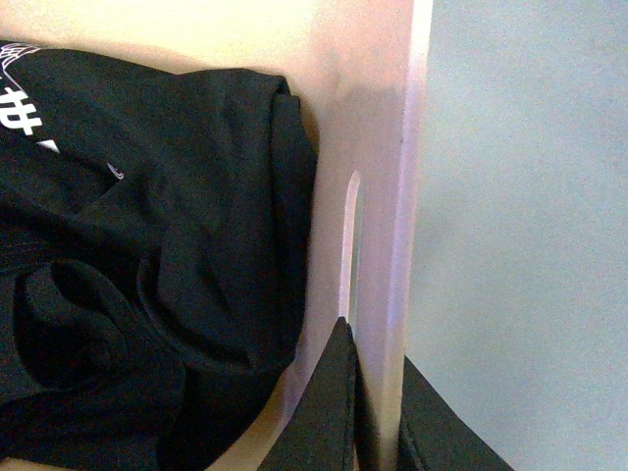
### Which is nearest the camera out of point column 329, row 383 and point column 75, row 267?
point column 329, row 383

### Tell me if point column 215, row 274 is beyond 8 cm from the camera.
yep

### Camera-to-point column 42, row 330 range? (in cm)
roughly 20.1 cm

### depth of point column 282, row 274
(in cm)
roughly 19.8 cm

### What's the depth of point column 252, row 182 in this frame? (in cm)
roughly 18.9 cm

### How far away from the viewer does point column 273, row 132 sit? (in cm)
roughly 19.4 cm

